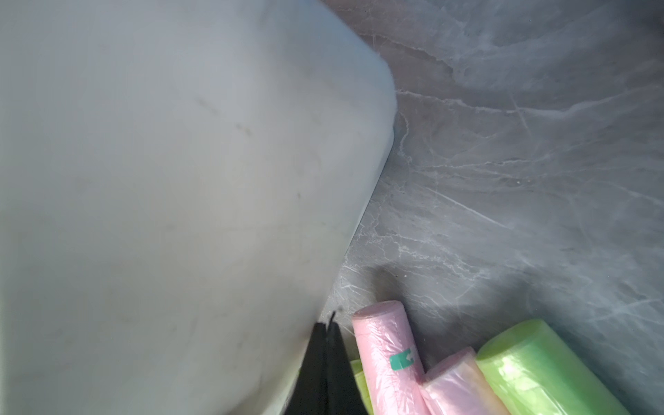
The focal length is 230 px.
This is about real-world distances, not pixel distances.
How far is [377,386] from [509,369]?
98 mm

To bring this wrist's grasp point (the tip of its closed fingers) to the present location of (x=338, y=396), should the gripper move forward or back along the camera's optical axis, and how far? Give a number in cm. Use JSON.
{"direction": "back", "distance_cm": 3.5}

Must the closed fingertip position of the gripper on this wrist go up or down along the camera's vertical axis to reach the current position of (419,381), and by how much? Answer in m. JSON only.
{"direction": "down", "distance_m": 0.078}

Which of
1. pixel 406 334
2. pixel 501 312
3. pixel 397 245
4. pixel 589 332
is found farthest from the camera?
pixel 397 245

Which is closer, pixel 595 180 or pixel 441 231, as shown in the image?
pixel 595 180

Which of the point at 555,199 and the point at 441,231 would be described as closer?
the point at 555,199

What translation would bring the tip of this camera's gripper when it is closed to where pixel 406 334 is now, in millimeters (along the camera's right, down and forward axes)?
(66, 51, 98)

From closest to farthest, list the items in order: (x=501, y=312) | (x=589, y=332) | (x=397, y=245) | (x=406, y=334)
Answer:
1. (x=589, y=332)
2. (x=501, y=312)
3. (x=406, y=334)
4. (x=397, y=245)

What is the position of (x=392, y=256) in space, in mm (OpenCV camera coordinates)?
(68, 50, 236)

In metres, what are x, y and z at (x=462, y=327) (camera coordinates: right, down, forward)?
(0.111, 0.094, 0.188)

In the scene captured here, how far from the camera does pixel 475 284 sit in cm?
18.4

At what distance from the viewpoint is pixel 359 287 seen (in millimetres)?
263

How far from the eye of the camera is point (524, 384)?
127 mm

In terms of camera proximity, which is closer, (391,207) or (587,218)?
(587,218)

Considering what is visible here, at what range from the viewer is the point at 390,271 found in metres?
0.236

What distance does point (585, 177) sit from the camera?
0.145 m

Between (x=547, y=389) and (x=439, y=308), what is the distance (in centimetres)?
8.3

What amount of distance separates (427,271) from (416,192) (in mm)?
68

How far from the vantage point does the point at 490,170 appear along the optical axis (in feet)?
0.593

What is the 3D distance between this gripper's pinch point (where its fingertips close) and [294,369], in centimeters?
2.3

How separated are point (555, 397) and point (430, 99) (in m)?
0.208

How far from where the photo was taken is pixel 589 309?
0.462 feet

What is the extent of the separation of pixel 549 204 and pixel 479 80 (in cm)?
10.3

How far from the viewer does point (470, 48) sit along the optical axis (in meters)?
0.195

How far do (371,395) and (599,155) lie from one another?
0.226 m

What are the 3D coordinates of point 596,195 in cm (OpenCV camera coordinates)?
(16.5, -0.5, 14.1)

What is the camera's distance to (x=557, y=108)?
15.6 centimetres
